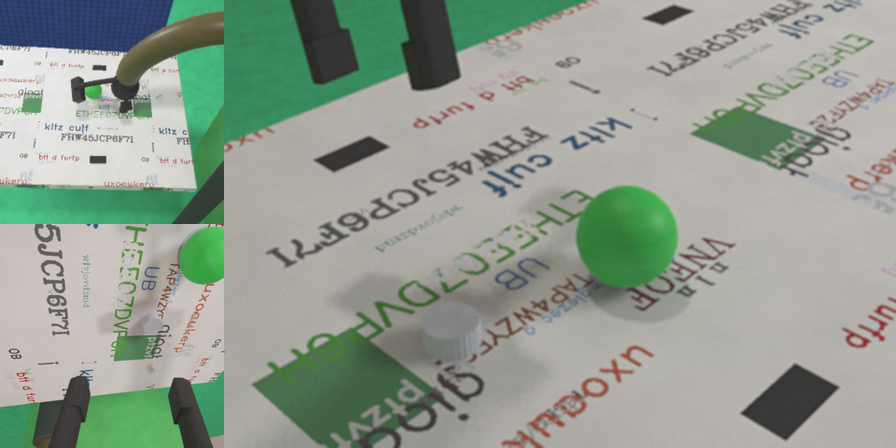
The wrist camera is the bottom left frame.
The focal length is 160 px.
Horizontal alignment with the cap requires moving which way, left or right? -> Right.
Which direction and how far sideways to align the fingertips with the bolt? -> 2.0 inches to the right.
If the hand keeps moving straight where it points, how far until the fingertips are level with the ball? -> 3.4 inches.
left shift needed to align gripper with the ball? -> No.
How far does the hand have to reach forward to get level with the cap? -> 4.7 inches.
